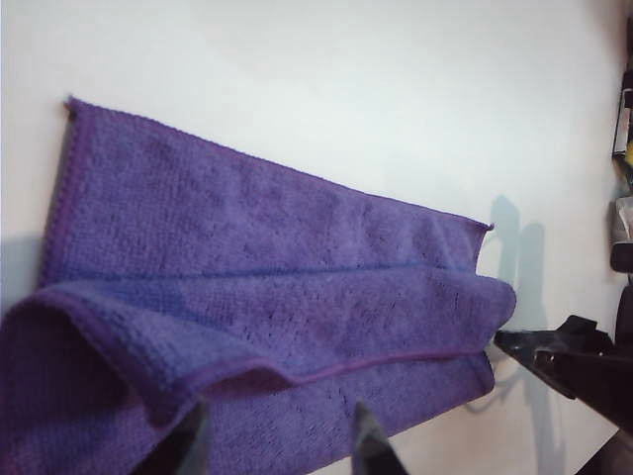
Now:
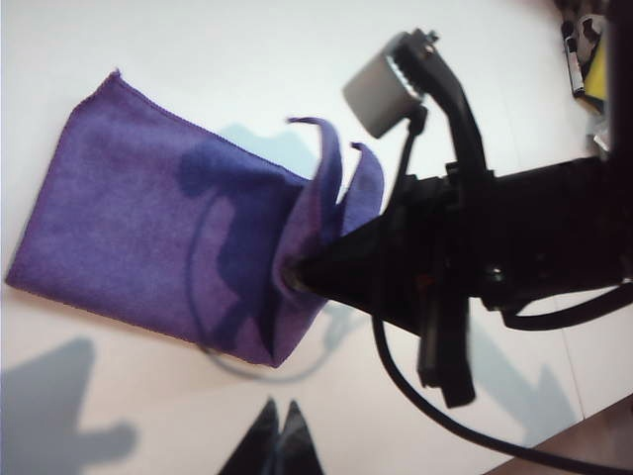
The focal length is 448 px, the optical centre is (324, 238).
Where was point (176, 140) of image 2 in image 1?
[221, 160]
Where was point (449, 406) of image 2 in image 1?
moved
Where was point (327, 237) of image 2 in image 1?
moved
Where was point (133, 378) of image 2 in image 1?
out of view
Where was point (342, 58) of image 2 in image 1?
[451, 63]
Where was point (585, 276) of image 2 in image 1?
moved
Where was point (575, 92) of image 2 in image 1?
[614, 154]
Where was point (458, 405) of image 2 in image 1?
moved
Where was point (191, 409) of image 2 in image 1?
out of view
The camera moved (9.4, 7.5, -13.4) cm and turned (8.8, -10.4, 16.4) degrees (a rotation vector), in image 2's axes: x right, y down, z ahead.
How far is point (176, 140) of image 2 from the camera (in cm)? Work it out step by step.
Same point in image 1: (221, 160)
Lens distortion: small
Without the rotation = (221, 160) rotated by (-8.8, 10.4, -16.4) degrees = (296, 250)
Disparity in x = 296 - 176 = 120 px
Pixels from centre = 296 - 324 = -28 px
Depth = (focal length * move right - pixels from centre * move ahead) / disparity = (448 * 9.4 - (-28) * (-13.4)) / 120 = (4211.2 - 375.2) / 120 = 3836 / 120 = 32.0 cm
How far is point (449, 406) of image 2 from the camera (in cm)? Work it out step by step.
Same point in image 1: it moved, so can't triangulate
Depth ≈ 15.1 cm
